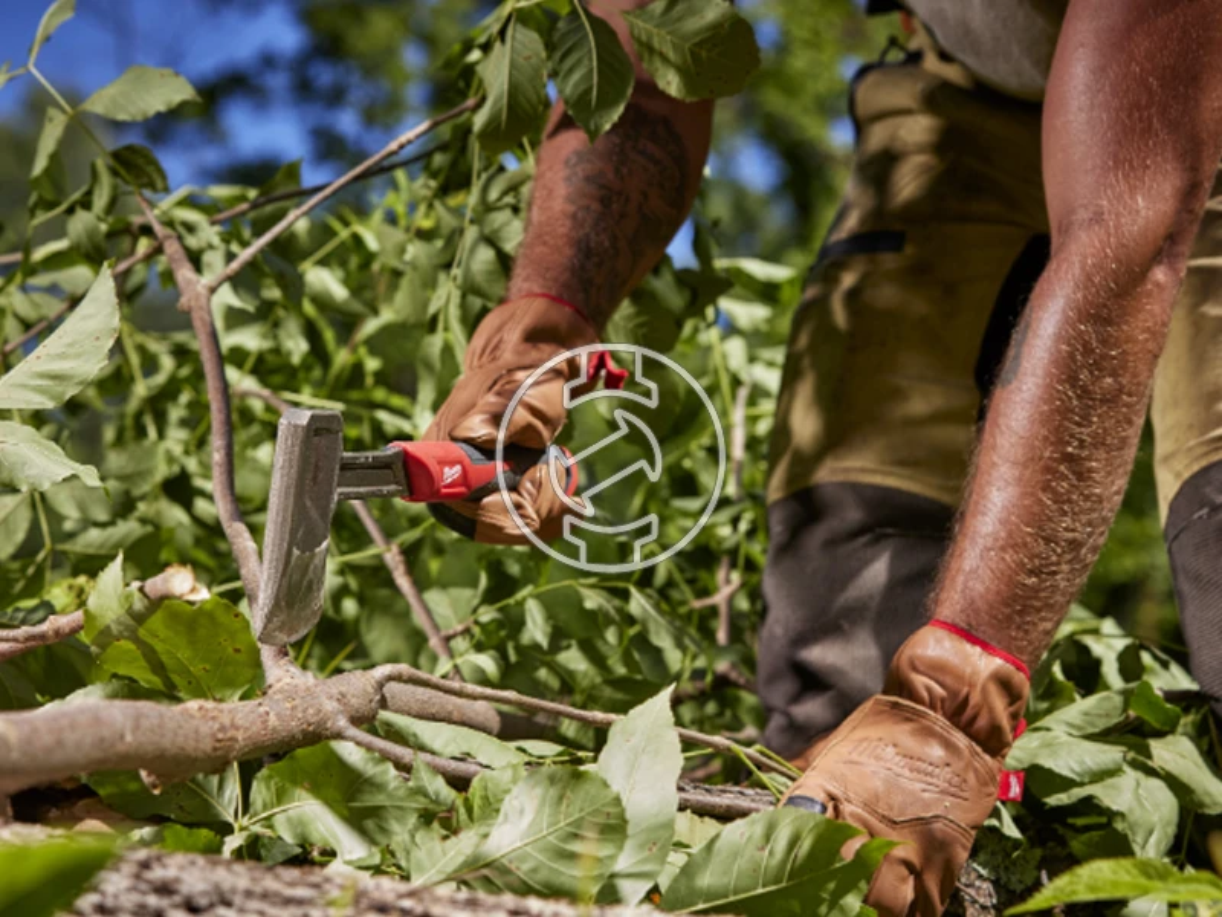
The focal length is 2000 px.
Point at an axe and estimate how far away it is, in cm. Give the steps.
Location: (355, 479)
Endpoints: (263, 555), (541, 451)
Apparent span = √((541 - 263)² + (555 - 451)²) = 297 px
True span ≈ 17.4 cm
Distance from the camera = focal length · true span / apparent span = 2000 · 17.4 / 297 = 117.2 cm
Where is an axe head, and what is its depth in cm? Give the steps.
Location: (300, 524)
Endpoints: (281, 644), (315, 411)
Apparent span = √((315 - 281)² + (644 - 411)²) = 235 px
True span ≈ 13.6 cm
Distance from the camera = focal length · true span / apparent span = 2000 · 13.6 / 235 = 115.7 cm
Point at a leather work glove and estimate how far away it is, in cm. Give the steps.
Location: (530, 419)
Endpoints: (491, 541), (533, 297)
Apparent span = √((533 - 491)² + (541 - 297)²) = 248 px
True span ≈ 16.7 cm
Distance from the camera = focal length · true span / apparent span = 2000 · 16.7 / 248 = 134.7 cm
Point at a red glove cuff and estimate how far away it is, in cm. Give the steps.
Location: (598, 356)
Endpoints: (539, 294), (622, 387)
Apparent span = √((622 - 539)² + (387 - 294)²) = 125 px
True span ≈ 8.8 cm
Distance from the camera = focal length · true span / apparent span = 2000 · 8.8 / 125 = 140.8 cm
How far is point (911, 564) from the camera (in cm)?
161.0
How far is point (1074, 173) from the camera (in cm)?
121.7
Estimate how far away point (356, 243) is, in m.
1.990
